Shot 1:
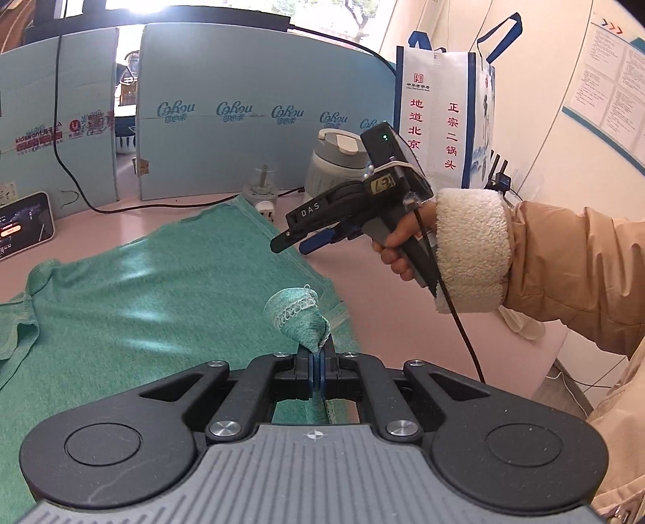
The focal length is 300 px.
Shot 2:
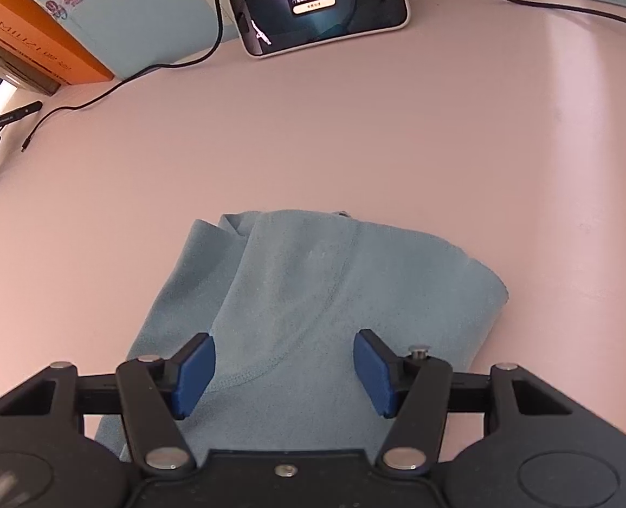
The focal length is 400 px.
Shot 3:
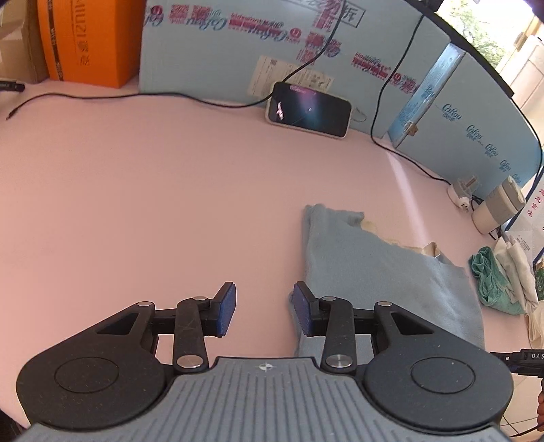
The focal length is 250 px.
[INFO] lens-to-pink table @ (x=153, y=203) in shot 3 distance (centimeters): 24
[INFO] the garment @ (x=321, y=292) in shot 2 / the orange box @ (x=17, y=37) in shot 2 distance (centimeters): 56
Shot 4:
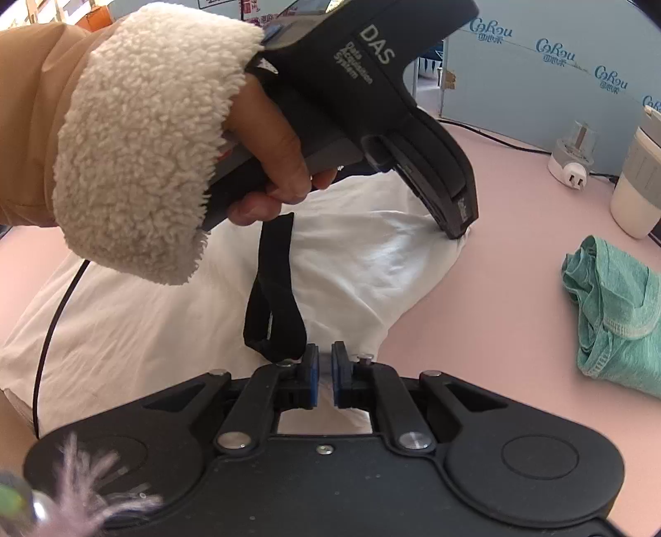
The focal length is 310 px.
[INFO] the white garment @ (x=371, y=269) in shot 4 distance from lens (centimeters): 20
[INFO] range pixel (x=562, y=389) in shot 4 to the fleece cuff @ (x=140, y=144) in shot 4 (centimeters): 26
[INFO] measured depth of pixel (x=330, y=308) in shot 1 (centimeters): 36
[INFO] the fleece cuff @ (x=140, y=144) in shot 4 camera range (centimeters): 8
